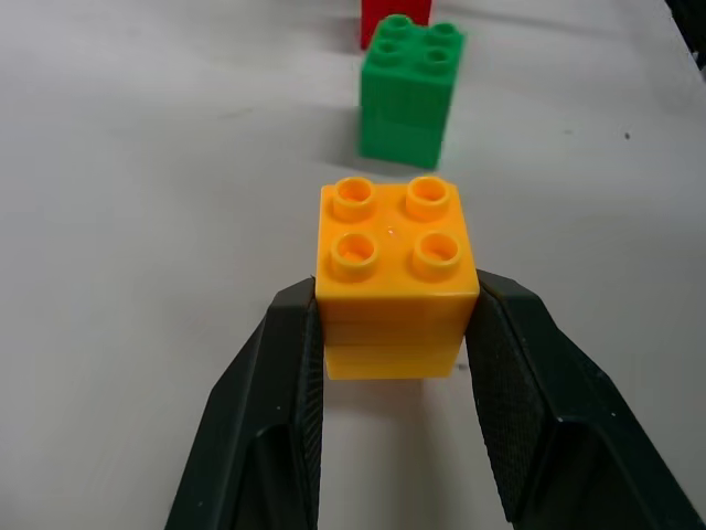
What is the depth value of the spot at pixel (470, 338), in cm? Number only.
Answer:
9.3
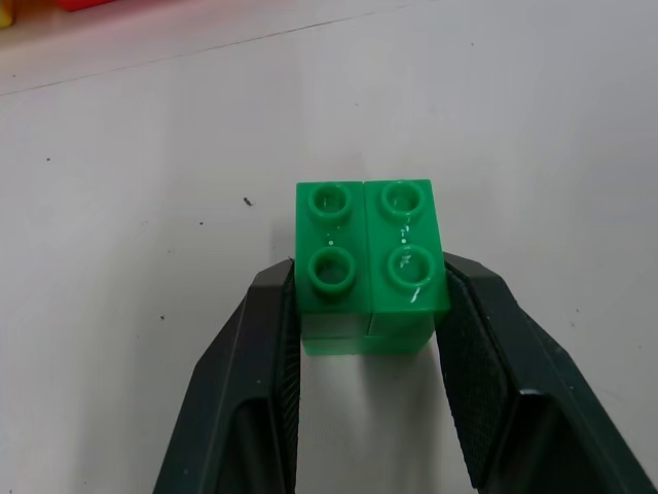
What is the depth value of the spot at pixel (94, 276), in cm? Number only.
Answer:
12.7
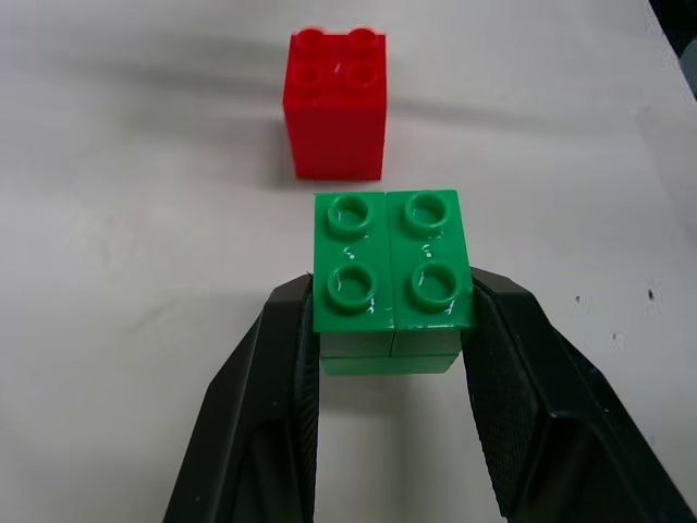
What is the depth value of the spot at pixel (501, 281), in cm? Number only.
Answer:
8.9
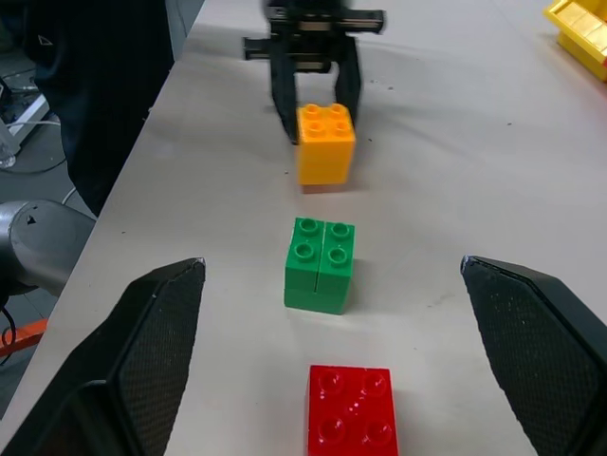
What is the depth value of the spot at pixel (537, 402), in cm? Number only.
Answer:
7.1
